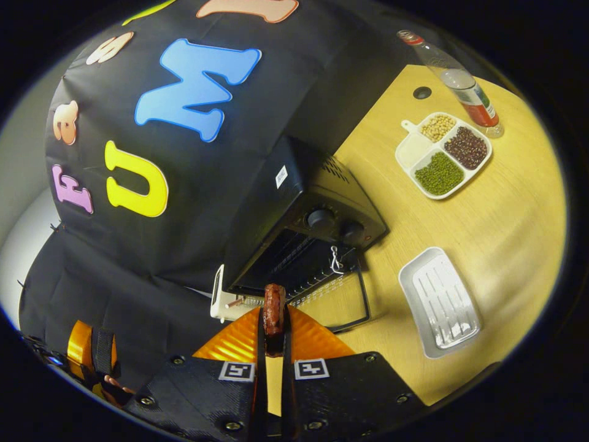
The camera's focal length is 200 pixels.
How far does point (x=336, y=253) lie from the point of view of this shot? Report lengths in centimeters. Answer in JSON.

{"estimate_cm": 33.6}

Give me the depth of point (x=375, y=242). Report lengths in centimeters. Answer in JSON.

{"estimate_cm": 33.9}

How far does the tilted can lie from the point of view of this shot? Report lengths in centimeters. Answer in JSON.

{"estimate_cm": null}

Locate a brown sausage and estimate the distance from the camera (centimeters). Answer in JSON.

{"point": [274, 310], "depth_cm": 9.9}

